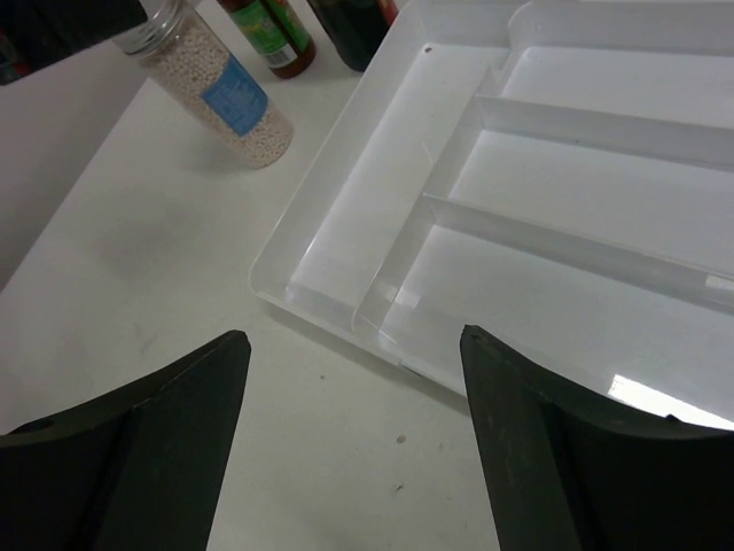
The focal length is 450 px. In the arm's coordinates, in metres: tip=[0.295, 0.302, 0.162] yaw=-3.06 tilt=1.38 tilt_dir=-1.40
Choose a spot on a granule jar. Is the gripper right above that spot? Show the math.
Granule jar: at (174, 46)
Spot straight below the gripper: (462, 415)
Error right in the picture ~ -0.140 m
Error up in the picture ~ 0.236 m
Picture right, in the arm's axes = (cos(yaw), sin(yaw)) = (cos(-3.06), sin(-3.06)) = (-0.997, -0.082)
Picture up, in the arm's axes = (-sin(yaw), cos(yaw)) = (0.082, -0.997)
Move = error right * picture right + error up * picture up = -0.140 * (-0.997, -0.082) + 0.236 * (0.082, -0.997) = (0.159, -0.224) m
Target = tip + move = (0.295, 0.302) + (0.159, -0.224) = (0.454, 0.078) m
Distance to move = sqrt(0.159**2 + (-0.224)**2) = 0.275 m
Lined up (within 0.02 m)? 0.275 >= 0.02, so no
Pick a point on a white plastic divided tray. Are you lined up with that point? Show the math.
White plastic divided tray: at (521, 177)
Spot straight below the gripper: (462, 415)
Error right in the picture ~ 0.058 m
Error up in the picture ~ 0.148 m
Picture right, in the arm's axes = (cos(yaw), sin(yaw)) = (cos(-3.06), sin(-3.06)) = (-0.997, -0.082)
Picture up, in the arm's axes = (-sin(yaw), cos(yaw)) = (0.082, -0.997)
Move = error right * picture right + error up * picture up = 0.058 * (-0.997, -0.082) + 0.148 * (0.082, -0.997) = (-0.046, -0.152) m
Target = tip + move = (0.295, 0.302) + (-0.046, -0.152) = (0.249, 0.150) m
Distance to move = sqrt((-0.046)**2 + (-0.152)**2) = 0.159 m
Lined up (within 0.02 m)? 0.159 >= 0.02, so no
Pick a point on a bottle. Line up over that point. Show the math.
Bottle: at (268, 23)
Spot straight below the gripper: (462, 415)
Error right in the picture ~ -0.120 m
Error up in the picture ~ 0.340 m
Picture right, in the arm's axes = (cos(yaw), sin(yaw)) = (cos(-3.06), sin(-3.06)) = (-0.997, -0.082)
Picture up, in the arm's axes = (-sin(yaw), cos(yaw)) = (0.082, -0.997)
Move = error right * picture right + error up * picture up = -0.120 * (-0.997, -0.082) + 0.340 * (0.082, -0.997) = (0.148, -0.329) m
Target = tip + move = (0.295, 0.302) + (0.148, -0.329) = (0.443, -0.027) m
Distance to move = sqrt(0.148**2 + (-0.329)**2) = 0.361 m
Lined up already (within 0.02 m)? 0.361 >= 0.02, so no
